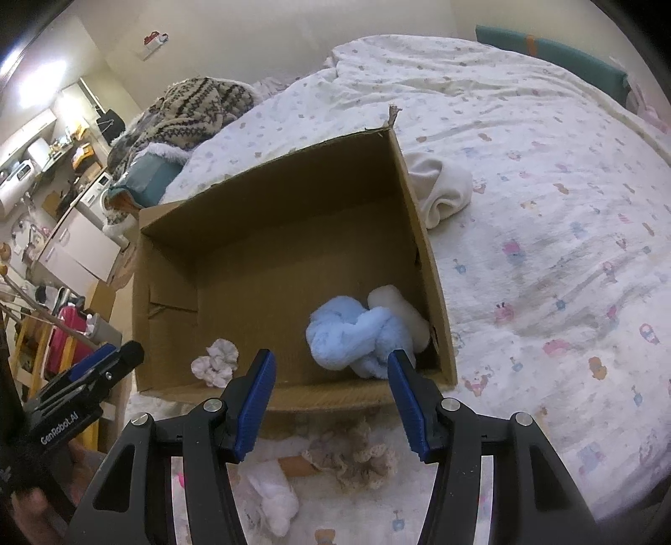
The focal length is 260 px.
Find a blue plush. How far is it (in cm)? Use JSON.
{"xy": [346, 333], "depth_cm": 17.9}
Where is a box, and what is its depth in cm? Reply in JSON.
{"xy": [238, 262], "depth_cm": 30.2}
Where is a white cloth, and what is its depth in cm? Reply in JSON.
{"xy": [441, 186], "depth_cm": 24.1}
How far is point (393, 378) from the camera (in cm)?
10.4
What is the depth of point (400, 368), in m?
0.098
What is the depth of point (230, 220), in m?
0.258
